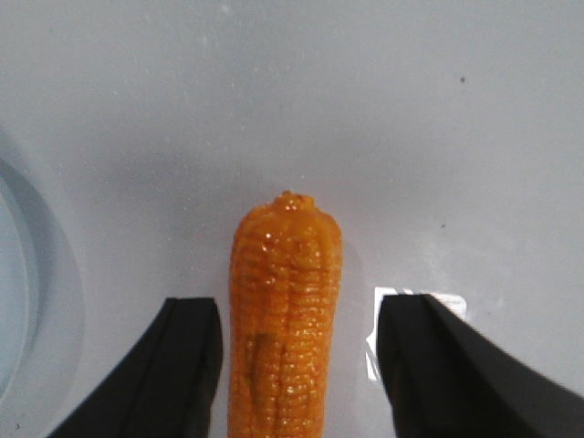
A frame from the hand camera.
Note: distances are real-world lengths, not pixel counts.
[request] distance from the spot at 276,25 to the spot at 464,95?
[reply] 3.4 inches
[request] Estimate the camera's range to the corn.
[reply] 6.3 inches
[request] What depth does the camera see the spot at 416,49 at?
[reply] 7.7 inches
